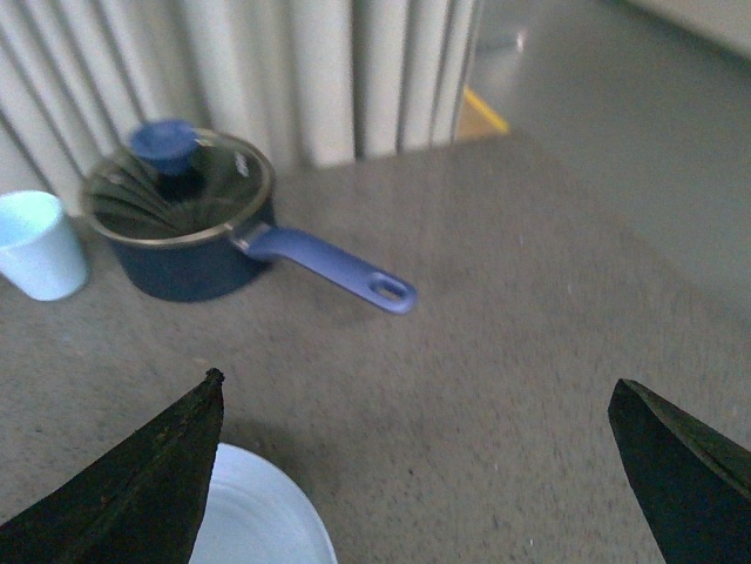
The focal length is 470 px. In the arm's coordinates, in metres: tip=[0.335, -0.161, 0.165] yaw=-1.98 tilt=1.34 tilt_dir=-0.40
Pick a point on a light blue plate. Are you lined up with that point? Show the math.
Light blue plate: at (259, 517)
Going straight down, the gripper lands: below the picture
Offset right in the picture ≈ -0.083 m
Offset up in the picture ≈ 0.063 m
Picture right, in the arm's axes = (cos(yaw), sin(yaw)) = (cos(-1.98), sin(-1.98)) = (-0.398, -0.917)
Picture up, in the arm's axes = (-sin(yaw), cos(yaw)) = (0.917, -0.398)
Move = offset right × picture right + offset up × picture up = -0.083 × (-0.398, -0.917) + 0.063 × (0.917, -0.398) = (0.091, 0.051) m
Target = tip + move = (0.335, -0.161) + (0.091, 0.051) = (0.426, -0.110) m
Distance to move = √(0.091² + 0.051²) = 0.104 m
Lined up (within 0.02 m)? 0.104 ≥ 0.02, so no
